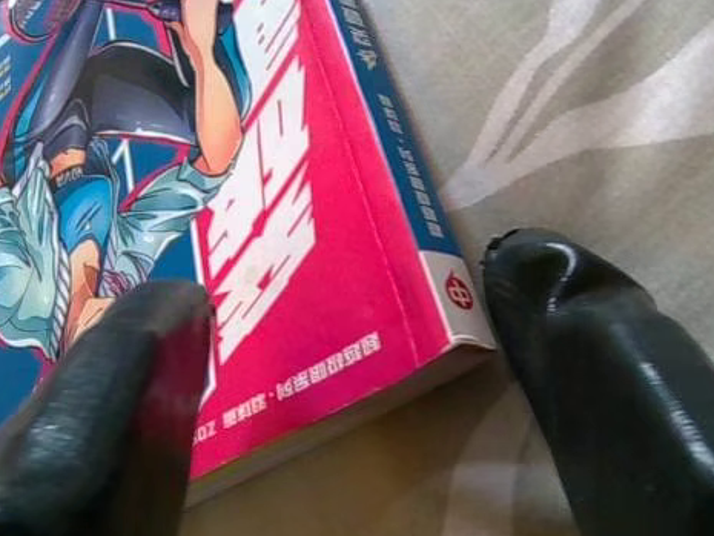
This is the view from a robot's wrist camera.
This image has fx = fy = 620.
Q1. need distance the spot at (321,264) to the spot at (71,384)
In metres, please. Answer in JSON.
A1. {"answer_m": 0.047}

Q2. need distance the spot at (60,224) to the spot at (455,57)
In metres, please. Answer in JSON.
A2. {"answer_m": 0.111}

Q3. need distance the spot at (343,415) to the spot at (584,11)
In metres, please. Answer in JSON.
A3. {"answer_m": 0.073}

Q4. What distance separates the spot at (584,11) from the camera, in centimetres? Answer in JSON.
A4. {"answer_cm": 9.4}

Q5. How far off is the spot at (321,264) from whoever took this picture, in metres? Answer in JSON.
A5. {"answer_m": 0.101}

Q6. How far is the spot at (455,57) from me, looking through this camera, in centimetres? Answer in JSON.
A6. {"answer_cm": 10.5}

